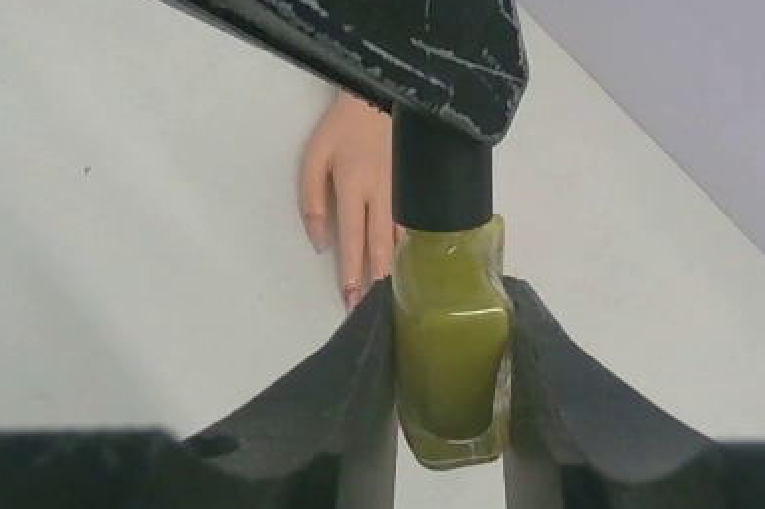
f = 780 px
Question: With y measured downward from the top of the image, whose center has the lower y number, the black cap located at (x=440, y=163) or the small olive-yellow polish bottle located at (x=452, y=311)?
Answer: the black cap

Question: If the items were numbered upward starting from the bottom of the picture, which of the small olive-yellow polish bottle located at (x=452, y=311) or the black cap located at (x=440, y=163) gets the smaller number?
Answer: the small olive-yellow polish bottle

